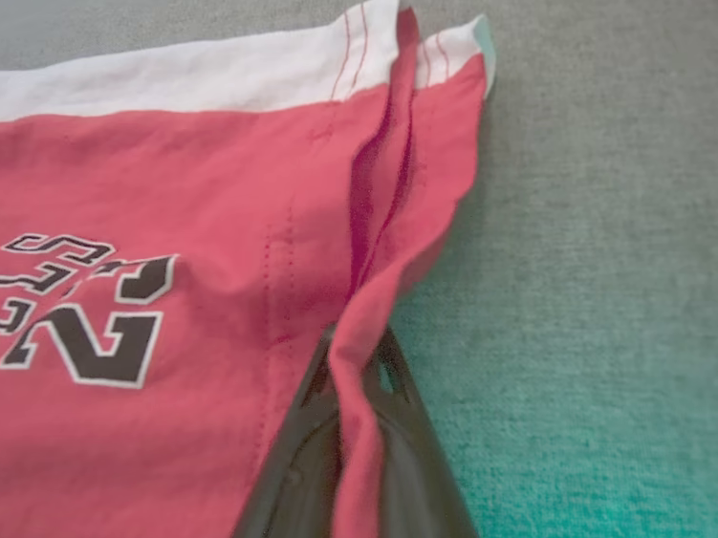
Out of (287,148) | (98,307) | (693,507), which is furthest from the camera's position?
(287,148)

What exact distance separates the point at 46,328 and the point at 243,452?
53 mm

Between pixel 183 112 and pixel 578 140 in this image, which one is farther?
pixel 183 112

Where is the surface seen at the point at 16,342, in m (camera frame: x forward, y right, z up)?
(0.100, -0.075, -0.016)

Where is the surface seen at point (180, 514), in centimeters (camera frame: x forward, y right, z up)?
(8.3, -3.3, -4.5)

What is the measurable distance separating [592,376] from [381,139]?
2.81 inches

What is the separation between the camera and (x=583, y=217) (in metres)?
0.108

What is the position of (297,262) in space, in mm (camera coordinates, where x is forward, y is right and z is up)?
(99, -13, 1)

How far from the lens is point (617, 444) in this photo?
0.085m

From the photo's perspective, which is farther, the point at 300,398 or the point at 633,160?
the point at 633,160

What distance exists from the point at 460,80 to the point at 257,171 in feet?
0.188

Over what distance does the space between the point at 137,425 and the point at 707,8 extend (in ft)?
0.586

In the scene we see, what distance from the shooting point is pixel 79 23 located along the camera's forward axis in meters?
0.229

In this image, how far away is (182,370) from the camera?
0.094 meters

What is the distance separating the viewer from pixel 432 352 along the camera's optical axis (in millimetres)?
101

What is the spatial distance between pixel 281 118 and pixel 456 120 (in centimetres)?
4.9

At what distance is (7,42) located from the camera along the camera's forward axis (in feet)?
0.810

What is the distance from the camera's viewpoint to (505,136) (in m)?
0.124

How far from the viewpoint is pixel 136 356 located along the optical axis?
0.095 m

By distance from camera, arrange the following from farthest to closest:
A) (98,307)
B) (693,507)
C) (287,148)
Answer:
1. (287,148)
2. (98,307)
3. (693,507)

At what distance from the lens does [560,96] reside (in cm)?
12.7

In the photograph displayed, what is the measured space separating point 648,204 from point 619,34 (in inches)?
2.30

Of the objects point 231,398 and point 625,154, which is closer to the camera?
point 231,398
